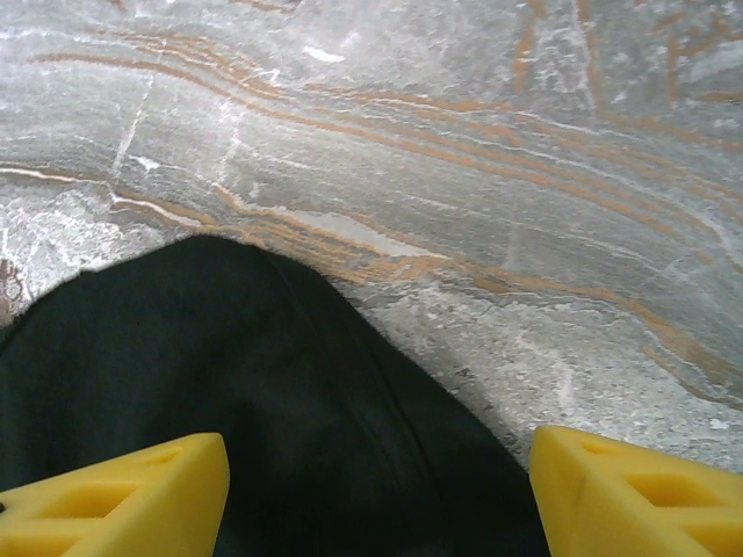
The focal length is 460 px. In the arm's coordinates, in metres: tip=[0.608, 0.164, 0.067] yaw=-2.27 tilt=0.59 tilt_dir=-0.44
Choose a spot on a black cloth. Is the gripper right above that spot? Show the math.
Black cloth: pixel (207, 333)
Where the gripper would land: (396, 423)
Offset right in the picture ≈ -0.053 m
Offset up in the picture ≈ 0.024 m
Picture right, in the arm's axes = (cos(yaw), sin(yaw)) = (cos(-2.27), sin(-2.27)) = (-0.644, -0.765)
Picture up, in the arm's axes = (-sin(yaw), cos(yaw)) = (0.765, -0.644)
Move = offset right × picture right + offset up × picture up = -0.053 × (-0.644, -0.765) + 0.024 × (0.765, -0.644) = (0.052, 0.025) m
Target = tip + move = (0.608, 0.164) + (0.052, 0.025) = (0.660, 0.189) m
Distance to move = √(0.052² + 0.025²) = 0.058 m
Lined up (within 0.02 m)? 0.058 ≥ 0.02, so no
